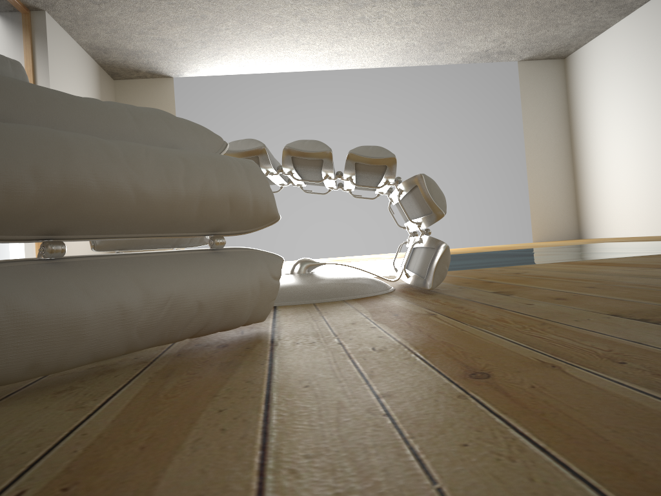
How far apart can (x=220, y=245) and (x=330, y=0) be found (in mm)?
4994

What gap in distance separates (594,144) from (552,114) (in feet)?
2.61

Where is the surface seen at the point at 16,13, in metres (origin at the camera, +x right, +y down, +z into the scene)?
(-2.68, -1.85, 4.89)

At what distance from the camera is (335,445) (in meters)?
0.39

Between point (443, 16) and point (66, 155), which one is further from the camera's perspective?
point (443, 16)

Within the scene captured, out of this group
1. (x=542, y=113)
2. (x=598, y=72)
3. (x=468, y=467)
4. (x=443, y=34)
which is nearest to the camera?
(x=468, y=467)

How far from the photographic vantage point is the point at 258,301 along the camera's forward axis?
0.92 m

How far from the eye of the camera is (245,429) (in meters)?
0.44

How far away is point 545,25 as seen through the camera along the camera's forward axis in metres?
6.45

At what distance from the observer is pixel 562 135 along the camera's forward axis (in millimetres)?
7720

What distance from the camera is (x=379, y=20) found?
19.6 feet

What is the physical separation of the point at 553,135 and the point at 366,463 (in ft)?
26.5

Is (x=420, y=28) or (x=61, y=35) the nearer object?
(x=61, y=35)

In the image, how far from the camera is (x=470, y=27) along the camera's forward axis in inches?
249

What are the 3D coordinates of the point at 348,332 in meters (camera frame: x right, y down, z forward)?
(0.03, 0.16, 0.90)

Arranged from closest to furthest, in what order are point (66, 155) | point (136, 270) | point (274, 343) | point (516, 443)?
point (516, 443) → point (66, 155) → point (136, 270) → point (274, 343)

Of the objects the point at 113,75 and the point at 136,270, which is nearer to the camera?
the point at 136,270

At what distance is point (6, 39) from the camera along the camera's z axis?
4672 millimetres

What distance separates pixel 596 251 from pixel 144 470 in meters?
3.31

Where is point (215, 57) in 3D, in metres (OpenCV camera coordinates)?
(-1.34, -2.02, 6.70)

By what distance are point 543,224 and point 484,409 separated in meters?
7.72

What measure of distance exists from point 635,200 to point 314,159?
609 cm

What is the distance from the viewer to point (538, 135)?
7689mm
